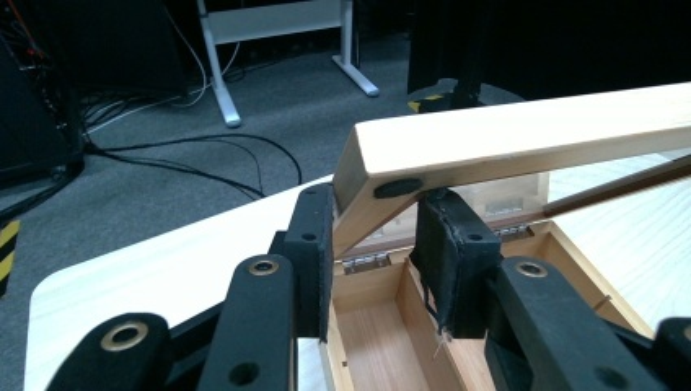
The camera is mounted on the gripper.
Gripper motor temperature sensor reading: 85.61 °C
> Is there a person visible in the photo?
No, there is no person visible in the photo.
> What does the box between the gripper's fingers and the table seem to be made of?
It seems to be made of wood.
> what depth is the open box at (383, 325) at
In cm, please.
33 cm.
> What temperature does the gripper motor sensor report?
The gripper motor sensor reports a temperature of 85.61 °C.
> Which is the more distant of pixel (134, 98) and pixel (87, 232)?
Pixel (134, 98).
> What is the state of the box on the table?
The box is open.
